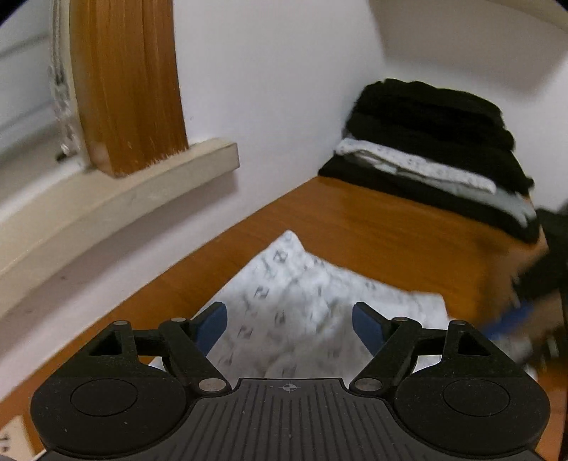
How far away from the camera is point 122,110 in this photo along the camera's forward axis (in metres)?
0.156

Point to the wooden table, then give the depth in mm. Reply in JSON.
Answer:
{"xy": [391, 227], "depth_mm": 314}

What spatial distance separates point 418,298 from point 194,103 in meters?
0.272

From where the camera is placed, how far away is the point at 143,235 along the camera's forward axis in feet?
0.742

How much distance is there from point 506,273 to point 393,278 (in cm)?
15.2

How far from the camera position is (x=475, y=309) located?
203 millimetres

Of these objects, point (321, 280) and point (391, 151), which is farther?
point (391, 151)

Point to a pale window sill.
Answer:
[142, 184]

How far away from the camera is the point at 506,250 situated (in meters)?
0.264

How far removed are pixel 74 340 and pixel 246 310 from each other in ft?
0.593

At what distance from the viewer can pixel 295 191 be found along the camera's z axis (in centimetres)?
39.2

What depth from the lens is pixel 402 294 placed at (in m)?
0.210

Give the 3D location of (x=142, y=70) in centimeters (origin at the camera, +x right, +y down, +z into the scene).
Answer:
(-11.5, -13.5, 15.2)

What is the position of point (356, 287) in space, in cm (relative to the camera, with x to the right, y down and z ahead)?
(5.5, 3.7, 21.2)

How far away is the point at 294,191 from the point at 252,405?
1.181 feet

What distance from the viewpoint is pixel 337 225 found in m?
0.320

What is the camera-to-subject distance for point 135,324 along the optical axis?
202 millimetres

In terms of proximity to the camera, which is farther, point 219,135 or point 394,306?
point 219,135

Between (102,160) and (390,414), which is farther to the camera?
(102,160)
